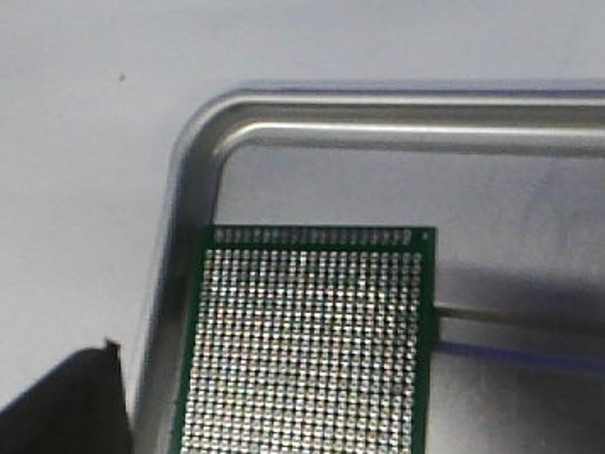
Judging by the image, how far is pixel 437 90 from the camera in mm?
186

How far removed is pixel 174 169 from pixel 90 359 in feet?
0.37

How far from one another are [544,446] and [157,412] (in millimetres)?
91

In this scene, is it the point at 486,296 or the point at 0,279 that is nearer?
the point at 486,296

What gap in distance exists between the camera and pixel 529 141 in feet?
0.59

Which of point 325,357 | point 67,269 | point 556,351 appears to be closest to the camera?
point 556,351

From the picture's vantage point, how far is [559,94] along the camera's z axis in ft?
0.57

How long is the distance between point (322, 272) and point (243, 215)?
0.03 metres

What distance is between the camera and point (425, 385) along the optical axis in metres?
0.18

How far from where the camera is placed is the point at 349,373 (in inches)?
7.42

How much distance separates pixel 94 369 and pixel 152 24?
150 mm

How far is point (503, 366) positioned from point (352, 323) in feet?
0.12

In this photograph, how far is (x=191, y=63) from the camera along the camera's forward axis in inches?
9.01

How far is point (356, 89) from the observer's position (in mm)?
203

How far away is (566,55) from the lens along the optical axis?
0.602 feet

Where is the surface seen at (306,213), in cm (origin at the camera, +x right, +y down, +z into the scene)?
(0.1, -0.3, 20.1)

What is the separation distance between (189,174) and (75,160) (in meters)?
0.04

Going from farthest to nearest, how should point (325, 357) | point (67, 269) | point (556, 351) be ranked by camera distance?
point (67, 269) → point (325, 357) → point (556, 351)

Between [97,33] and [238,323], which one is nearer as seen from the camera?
[238,323]

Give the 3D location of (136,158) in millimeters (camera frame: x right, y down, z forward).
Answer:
(-45, -19, 230)

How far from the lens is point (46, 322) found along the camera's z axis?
0.760 ft

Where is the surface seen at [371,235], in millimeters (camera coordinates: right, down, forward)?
(16, 2, 193)

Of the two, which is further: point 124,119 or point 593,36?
point 124,119
